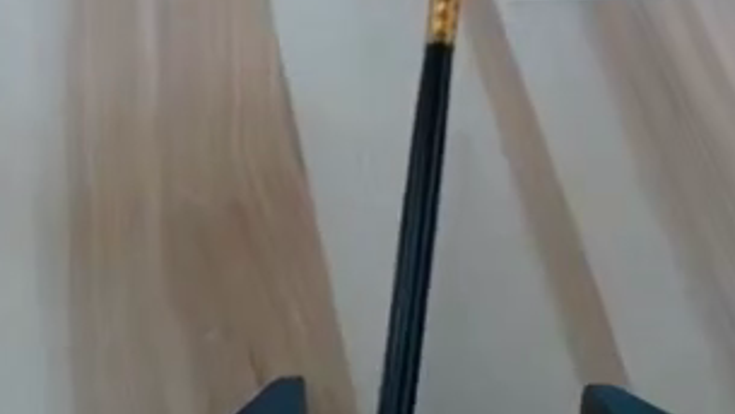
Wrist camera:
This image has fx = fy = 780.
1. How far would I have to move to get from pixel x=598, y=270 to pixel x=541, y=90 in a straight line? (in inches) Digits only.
1.5
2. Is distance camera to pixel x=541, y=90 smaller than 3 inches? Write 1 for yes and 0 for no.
0
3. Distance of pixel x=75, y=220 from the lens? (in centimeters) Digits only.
12.4
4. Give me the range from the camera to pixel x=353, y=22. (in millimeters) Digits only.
151
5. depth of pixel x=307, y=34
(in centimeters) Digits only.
14.8
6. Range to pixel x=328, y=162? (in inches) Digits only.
5.3
